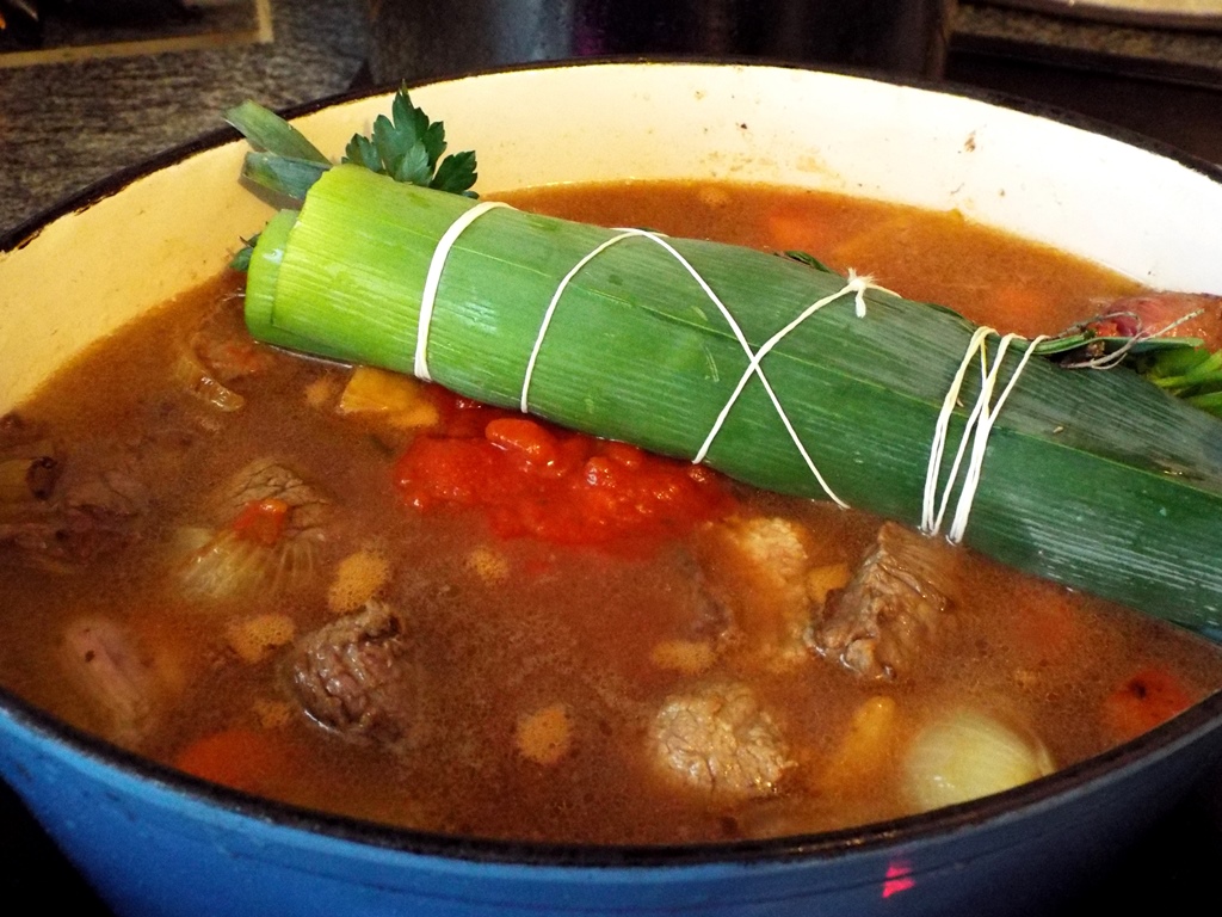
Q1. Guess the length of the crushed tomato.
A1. I'd put the crushed tomato at 78 mm.

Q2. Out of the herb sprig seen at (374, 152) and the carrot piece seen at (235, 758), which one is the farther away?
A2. That would be the herb sprig.

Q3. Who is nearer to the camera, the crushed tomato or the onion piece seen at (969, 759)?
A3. The onion piece is nearer the lens.

